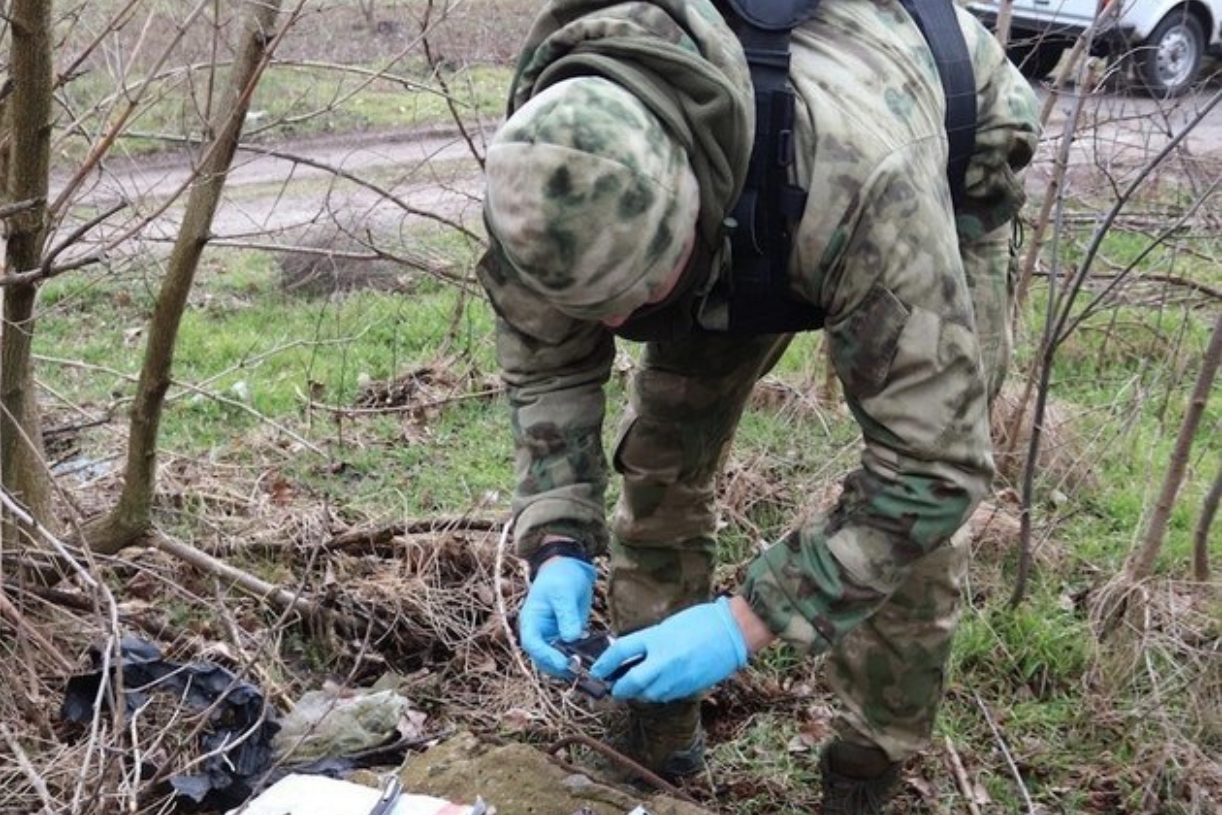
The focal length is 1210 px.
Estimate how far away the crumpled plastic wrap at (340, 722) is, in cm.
289.0
